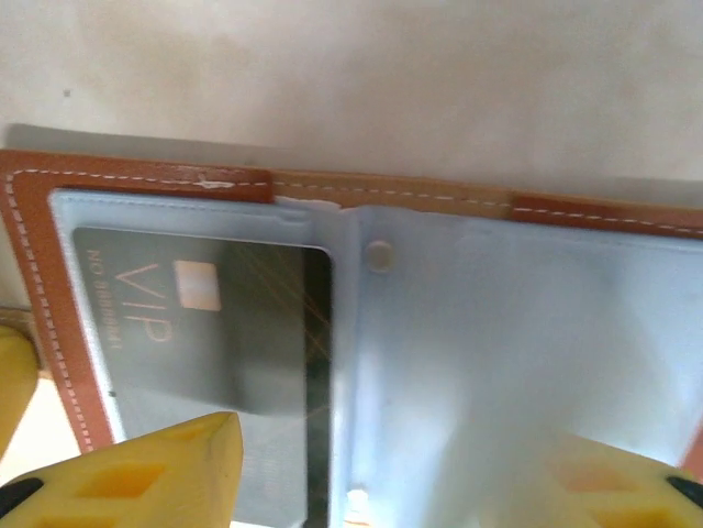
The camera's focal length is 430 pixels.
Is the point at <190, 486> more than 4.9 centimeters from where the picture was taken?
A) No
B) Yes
B
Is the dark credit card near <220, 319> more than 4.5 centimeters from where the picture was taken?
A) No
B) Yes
B
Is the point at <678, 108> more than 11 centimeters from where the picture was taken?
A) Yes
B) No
B
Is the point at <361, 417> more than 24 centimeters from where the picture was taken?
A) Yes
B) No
B
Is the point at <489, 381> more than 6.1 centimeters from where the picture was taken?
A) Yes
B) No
A
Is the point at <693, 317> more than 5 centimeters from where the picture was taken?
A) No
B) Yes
B
